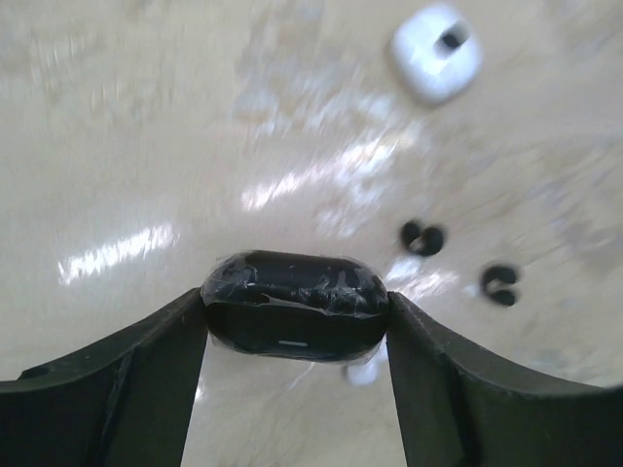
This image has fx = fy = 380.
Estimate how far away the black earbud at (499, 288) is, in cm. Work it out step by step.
Actual size ≈ 2.5 cm
Edges: (499, 265), (499, 304)
Size in the image = 304 - 265 = 39 px
Depth = focal length · actual size / size in the image = 380 · 2.5 / 39 = 24.4 cm
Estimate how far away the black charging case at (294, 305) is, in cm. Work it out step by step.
Actual size ≈ 3.6 cm
Edges: (289, 357), (299, 255)
Size in the image = √((299 - 289)² + (357 - 255)²) = 102 px
Depth = focal length · actual size / size in the image = 380 · 3.6 / 102 = 13.4 cm
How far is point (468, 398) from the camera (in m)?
0.063
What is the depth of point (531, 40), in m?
0.256
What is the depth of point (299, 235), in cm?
22.9
